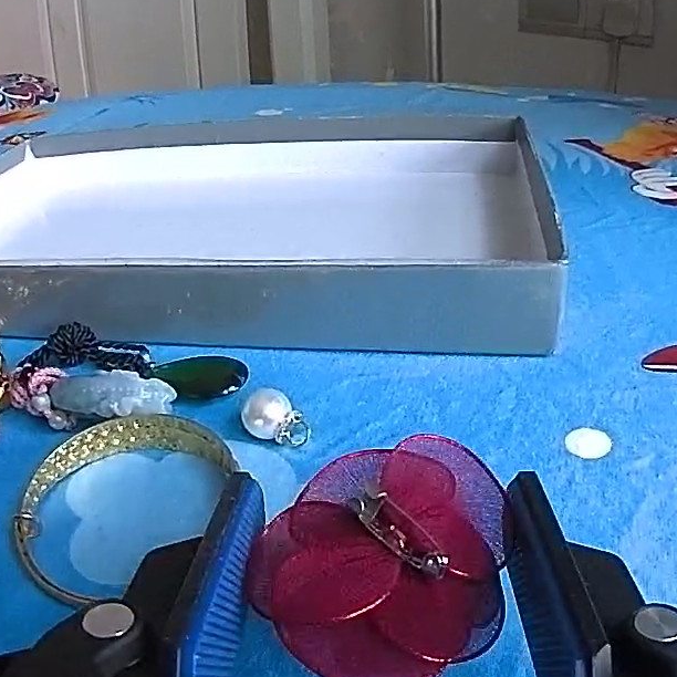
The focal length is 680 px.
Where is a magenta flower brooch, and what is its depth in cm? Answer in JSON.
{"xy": [388, 581], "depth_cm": 9.5}
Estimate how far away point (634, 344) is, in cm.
21.3
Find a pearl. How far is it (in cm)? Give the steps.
Position in the image: (267, 417)
Edges: (242, 406), (310, 429)
Size in pixels = √((310 - 242)² + (429 - 406)²) = 72 px
Real size ≈ 1.9 cm
Distance = focal length · real size / size in pixels = 680 · 1.9 / 72 = 17.9 cm
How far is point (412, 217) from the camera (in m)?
0.296
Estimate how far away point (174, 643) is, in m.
0.069
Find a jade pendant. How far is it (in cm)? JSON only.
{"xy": [112, 395], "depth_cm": 17.2}
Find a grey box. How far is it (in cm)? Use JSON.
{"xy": [200, 299], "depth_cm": 20.8}
